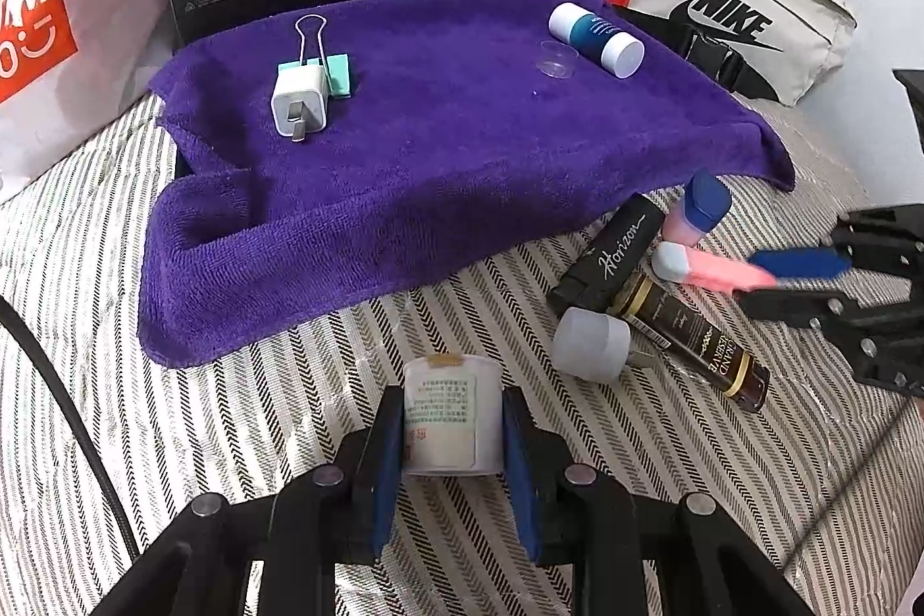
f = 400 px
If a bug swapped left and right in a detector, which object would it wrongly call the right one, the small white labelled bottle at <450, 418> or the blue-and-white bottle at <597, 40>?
the small white labelled bottle

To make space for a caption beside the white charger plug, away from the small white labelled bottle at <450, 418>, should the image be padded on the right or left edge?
left

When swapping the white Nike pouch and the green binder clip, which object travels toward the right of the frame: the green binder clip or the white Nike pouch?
the green binder clip

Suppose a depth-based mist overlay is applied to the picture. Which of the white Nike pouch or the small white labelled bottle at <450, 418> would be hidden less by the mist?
the small white labelled bottle

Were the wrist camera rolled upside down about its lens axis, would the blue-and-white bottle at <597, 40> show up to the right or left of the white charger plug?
left

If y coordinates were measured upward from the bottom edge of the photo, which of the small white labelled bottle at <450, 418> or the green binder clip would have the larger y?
the green binder clip

